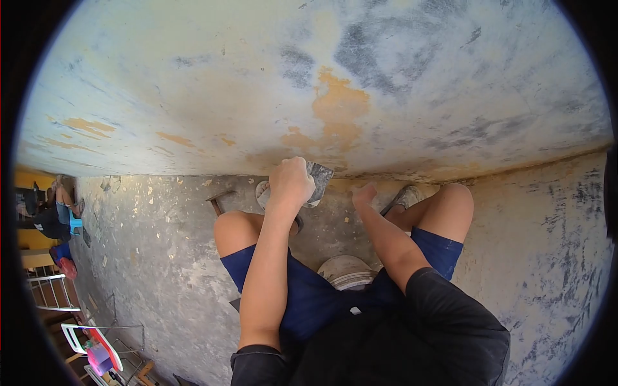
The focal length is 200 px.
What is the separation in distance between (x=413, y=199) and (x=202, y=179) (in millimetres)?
1034

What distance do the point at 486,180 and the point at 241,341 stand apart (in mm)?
872

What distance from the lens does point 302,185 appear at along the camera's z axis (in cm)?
33.3

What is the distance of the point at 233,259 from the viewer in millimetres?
347

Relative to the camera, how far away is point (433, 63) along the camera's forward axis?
12.9 cm

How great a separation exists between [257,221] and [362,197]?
35.7 cm

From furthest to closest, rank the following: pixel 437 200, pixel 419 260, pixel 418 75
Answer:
pixel 437 200, pixel 419 260, pixel 418 75

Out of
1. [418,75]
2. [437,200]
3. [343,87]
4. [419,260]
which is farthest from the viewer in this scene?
[437,200]

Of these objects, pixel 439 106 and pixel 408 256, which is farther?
pixel 408 256

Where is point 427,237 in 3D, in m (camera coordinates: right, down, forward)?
(0.254, 0.101, 0.399)

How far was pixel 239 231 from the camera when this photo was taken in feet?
1.141

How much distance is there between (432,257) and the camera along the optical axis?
1.227 ft

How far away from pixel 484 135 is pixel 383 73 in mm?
246

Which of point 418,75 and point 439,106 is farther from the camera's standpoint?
point 439,106

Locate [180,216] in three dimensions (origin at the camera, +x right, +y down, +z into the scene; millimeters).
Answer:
(-733, 125, 874)

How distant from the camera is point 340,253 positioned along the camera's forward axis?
0.876m

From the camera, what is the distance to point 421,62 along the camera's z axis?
0.133 meters

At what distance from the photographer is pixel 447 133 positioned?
0.276 meters

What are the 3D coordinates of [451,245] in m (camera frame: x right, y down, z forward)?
(0.298, 0.115, 0.353)

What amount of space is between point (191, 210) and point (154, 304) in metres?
0.809

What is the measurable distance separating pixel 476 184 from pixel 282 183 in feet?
2.426

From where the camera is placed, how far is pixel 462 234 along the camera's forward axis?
0.352 metres

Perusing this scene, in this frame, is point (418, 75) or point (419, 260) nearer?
point (418, 75)
